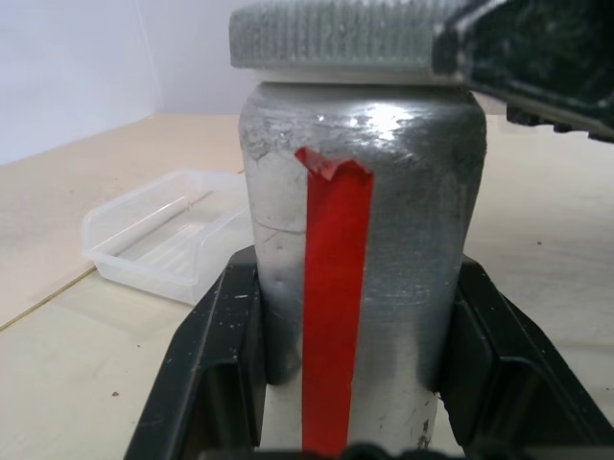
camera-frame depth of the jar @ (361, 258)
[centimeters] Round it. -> 6cm
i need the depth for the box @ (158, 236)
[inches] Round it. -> 12in
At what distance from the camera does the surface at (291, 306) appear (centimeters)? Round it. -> 7cm
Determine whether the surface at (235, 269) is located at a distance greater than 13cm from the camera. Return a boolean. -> false
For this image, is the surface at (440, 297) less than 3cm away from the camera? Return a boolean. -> false
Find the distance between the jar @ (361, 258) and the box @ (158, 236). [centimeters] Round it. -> 27cm
